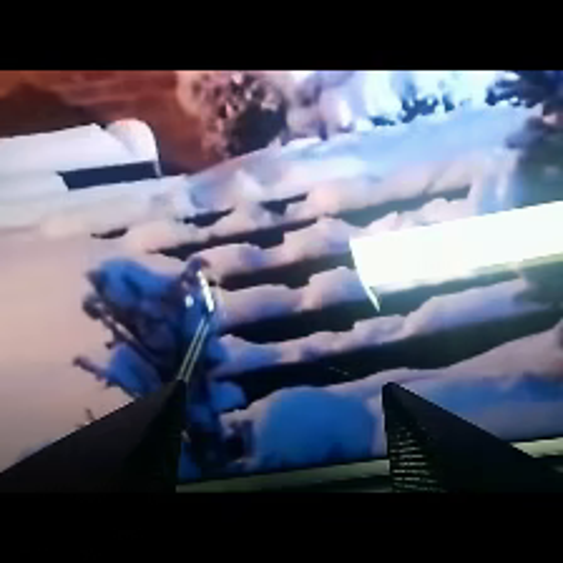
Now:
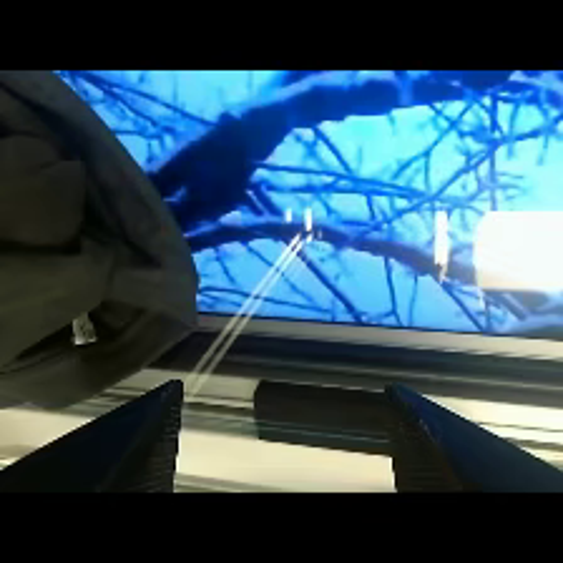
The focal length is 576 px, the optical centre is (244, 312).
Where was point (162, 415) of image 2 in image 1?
on the gripper
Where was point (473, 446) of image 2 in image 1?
on the gripper
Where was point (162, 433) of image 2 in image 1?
on the gripper
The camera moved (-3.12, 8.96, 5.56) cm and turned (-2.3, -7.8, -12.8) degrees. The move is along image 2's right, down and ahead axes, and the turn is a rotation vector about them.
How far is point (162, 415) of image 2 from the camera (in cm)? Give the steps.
In image 1: it moves with the camera, so can't triangulate
Depth: about 14.7 cm
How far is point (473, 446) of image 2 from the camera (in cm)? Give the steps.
In image 1: it moves with the camera, so can't triangulate
Depth: about 12.4 cm
